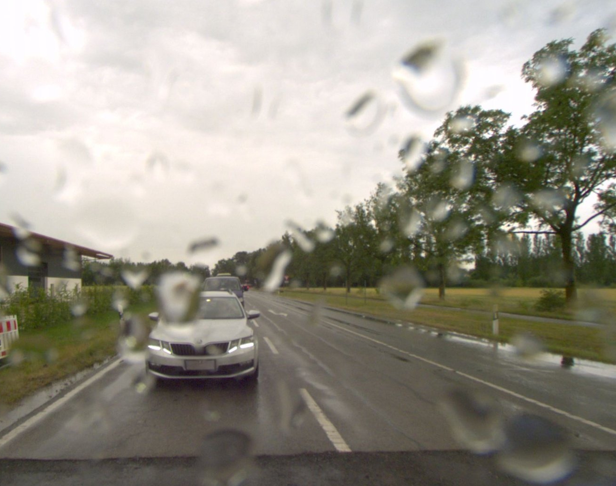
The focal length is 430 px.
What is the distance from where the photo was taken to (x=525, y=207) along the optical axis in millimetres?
20893

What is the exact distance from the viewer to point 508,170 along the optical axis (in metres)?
21.6

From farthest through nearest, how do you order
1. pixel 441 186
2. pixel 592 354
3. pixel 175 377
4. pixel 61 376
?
pixel 441 186 → pixel 592 354 → pixel 61 376 → pixel 175 377

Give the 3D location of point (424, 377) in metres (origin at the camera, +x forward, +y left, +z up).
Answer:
(8.28, -2.04, -2.52)

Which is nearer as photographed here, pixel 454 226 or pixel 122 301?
pixel 454 226

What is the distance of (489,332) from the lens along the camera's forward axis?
17468 mm

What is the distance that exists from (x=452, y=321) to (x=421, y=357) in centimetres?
1161

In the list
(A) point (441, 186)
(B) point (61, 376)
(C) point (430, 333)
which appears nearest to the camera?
(B) point (61, 376)

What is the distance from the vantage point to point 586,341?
15.0 metres

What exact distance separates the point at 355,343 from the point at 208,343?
704 centimetres

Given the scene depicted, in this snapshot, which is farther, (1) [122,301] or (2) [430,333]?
(1) [122,301]

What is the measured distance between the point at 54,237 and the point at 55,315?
31136 millimetres

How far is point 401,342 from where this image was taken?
1314 cm

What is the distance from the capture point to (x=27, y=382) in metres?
6.76

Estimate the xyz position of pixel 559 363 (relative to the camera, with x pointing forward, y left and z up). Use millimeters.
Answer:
(10789, -5476, -2812)

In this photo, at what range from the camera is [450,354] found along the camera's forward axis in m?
11.3

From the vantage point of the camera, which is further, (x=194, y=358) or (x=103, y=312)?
(x=103, y=312)

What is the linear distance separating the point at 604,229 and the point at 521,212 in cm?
791

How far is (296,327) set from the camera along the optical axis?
16.8m

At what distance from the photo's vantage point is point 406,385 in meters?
7.54

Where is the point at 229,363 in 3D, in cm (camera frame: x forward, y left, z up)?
(611, 121, -180)

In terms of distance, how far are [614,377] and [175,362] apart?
28.1 ft

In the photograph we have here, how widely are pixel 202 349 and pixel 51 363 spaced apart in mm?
5681
